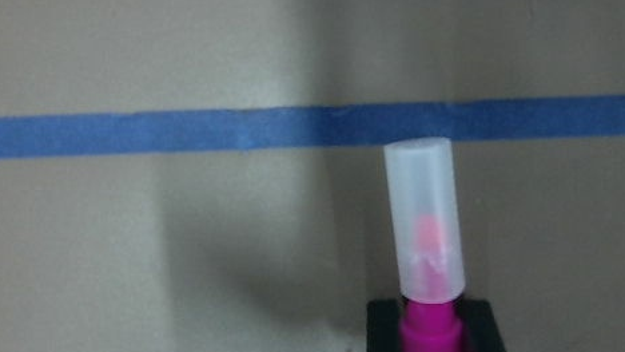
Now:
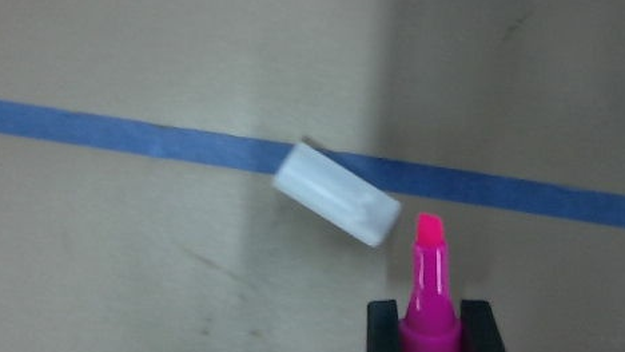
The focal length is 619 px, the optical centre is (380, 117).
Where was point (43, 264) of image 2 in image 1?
[215, 321]
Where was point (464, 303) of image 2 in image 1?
on the gripper
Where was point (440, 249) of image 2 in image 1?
moved
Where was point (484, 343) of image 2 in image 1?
on the gripper
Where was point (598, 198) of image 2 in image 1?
out of view
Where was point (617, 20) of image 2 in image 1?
out of view
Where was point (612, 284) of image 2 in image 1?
out of view
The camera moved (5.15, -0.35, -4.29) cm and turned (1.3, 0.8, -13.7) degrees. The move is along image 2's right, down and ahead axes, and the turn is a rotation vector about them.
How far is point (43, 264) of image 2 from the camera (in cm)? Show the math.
Same point in image 1: (215, 321)
Lens distortion: small
With the camera's turn undone = (215, 321) rotated by (-1.3, -0.8, 13.7) degrees = (159, 291)
Disparity in x = 159 - 43 = 116 px
Pixels from centre = 159 - 380 = -221 px
Depth = (focal length * move right - pixels from centre * move ahead) / disparity = (619 * 5.15 - (-221) * (-4.29)) / 116 = (3187.85 - 948.09) / 116 = 2239.76 / 116 = 19.3 cm
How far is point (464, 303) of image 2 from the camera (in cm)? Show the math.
Same point in image 1: it moves with the camera, so can't triangulate
Depth by eye ~ 14.5 cm
